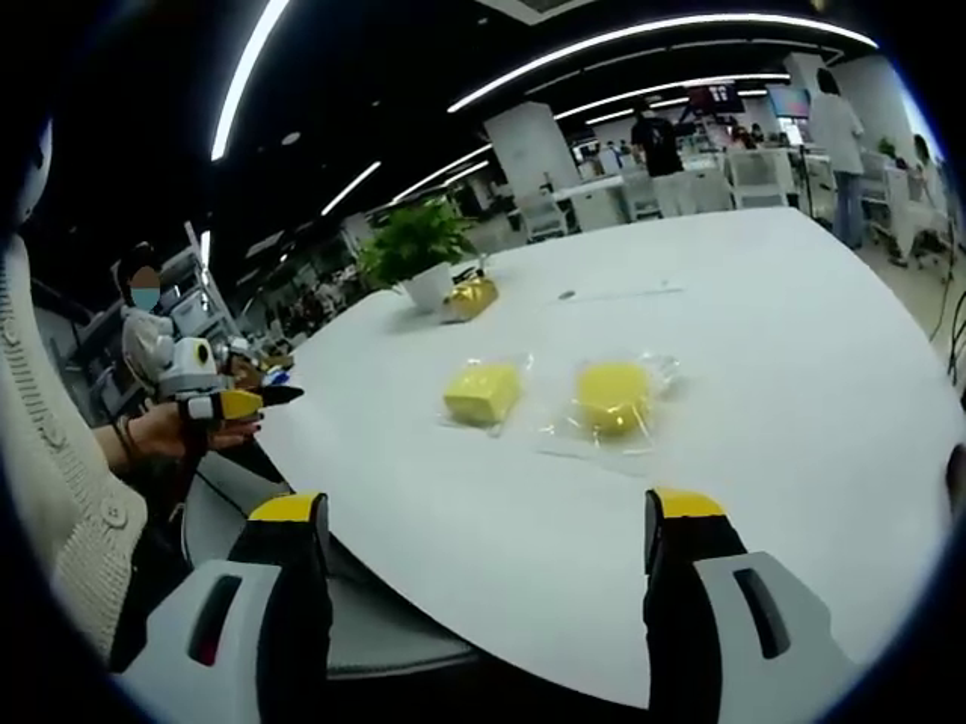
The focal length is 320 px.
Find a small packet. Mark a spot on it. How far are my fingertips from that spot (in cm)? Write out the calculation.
Where the fingertips would meet: at (511, 486), depth ~ 12.8 cm
Small packet: at (485, 391), depth ~ 39.5 cm
Forward = object depth - fingertip depth = 39.5 - 12.8 = 26.7 cm
Right of the fingertips ~ -1.1 cm
Down from the fingertips ~ -1.2 cm
Distance = sqrt(forward**2 + right**2 + down**2) = sqrt(26.7**2 + (-1.1)**2 + (-1.2)**2) = 26.7 cm
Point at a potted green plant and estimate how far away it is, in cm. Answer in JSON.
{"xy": [411, 252], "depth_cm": 84.1}
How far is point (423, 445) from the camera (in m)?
0.419
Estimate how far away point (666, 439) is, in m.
0.263
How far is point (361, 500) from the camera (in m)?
0.366
